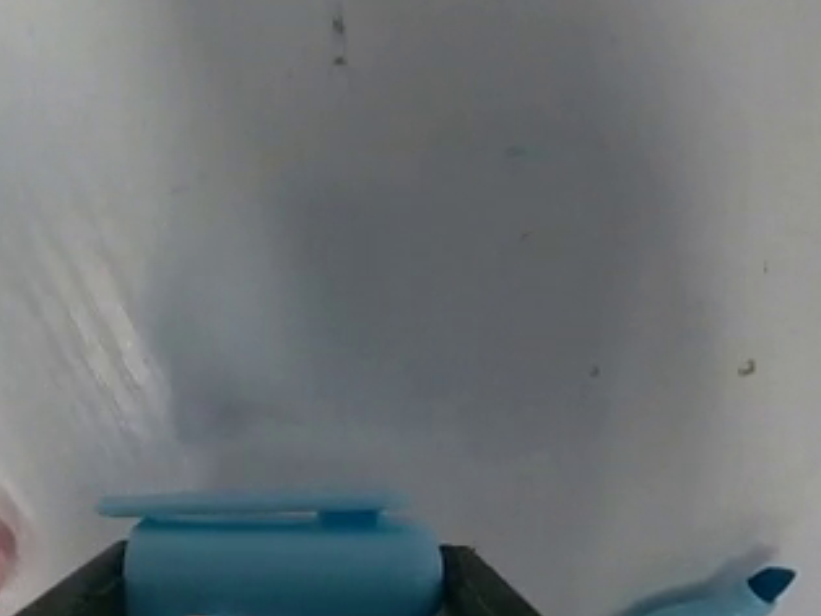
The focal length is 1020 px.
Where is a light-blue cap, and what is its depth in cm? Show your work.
Location: (281, 573)
Opposite edges: (123, 564), (440, 564)
Span in pixels = 440 - 123 = 317 px
Physical span: about 4.2 cm
Distance from the camera = focal length * physical span / span in pixels = 1020 * 4.2 / 317 = 13.5 cm
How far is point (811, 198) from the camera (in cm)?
13.6
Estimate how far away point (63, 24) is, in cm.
12.5
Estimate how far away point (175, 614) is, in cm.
13.5
